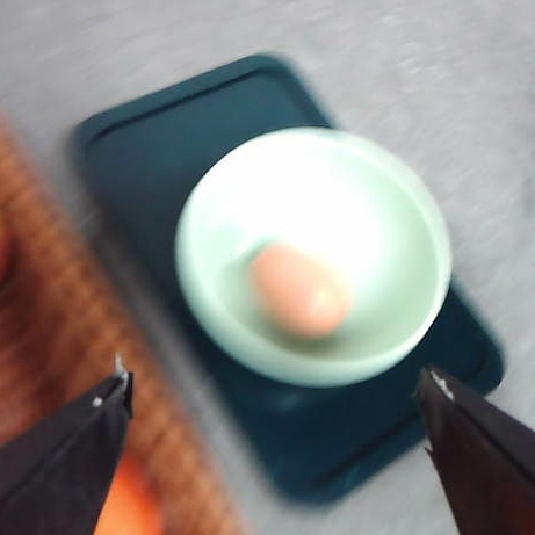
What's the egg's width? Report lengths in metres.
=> 0.064 m
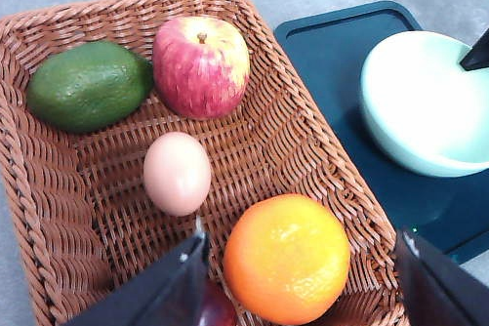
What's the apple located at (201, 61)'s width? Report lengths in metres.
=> 0.067 m
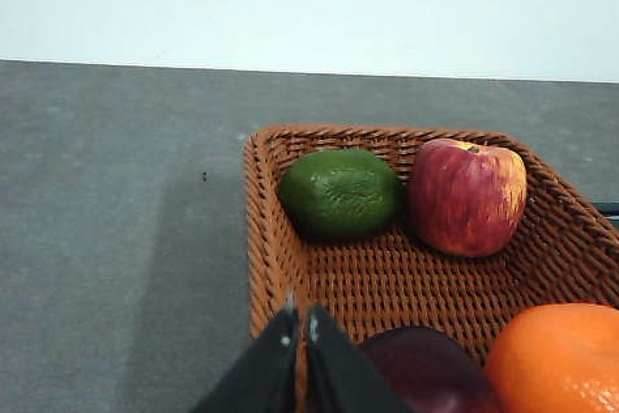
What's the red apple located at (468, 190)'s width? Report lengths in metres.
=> 0.067 m
